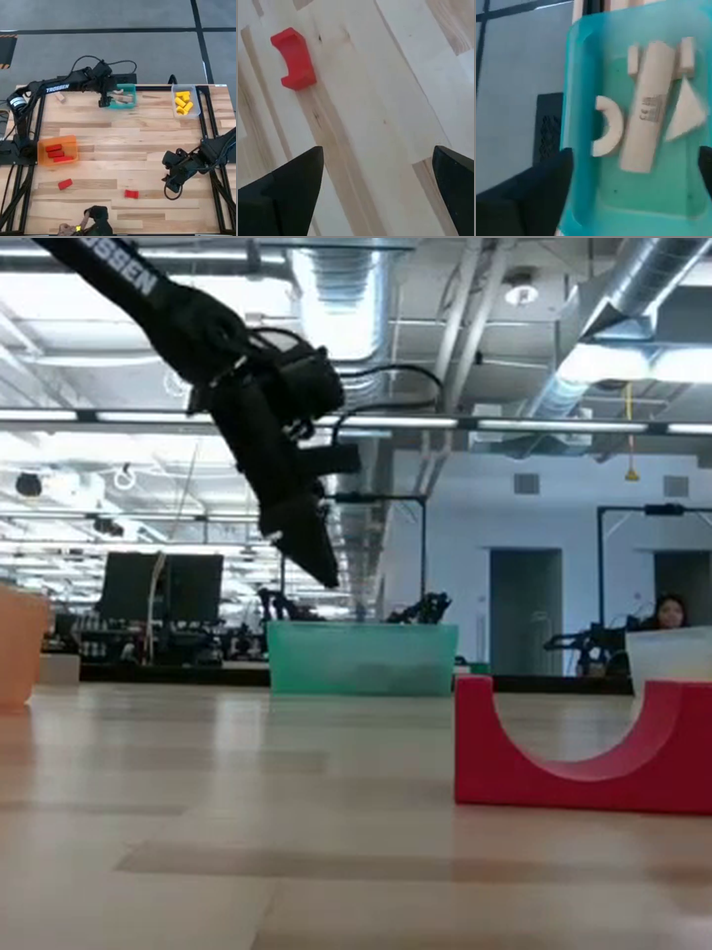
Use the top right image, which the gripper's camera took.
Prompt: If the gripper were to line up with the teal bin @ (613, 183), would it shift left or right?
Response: Left

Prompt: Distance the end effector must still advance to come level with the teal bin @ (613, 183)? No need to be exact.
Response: 9 cm

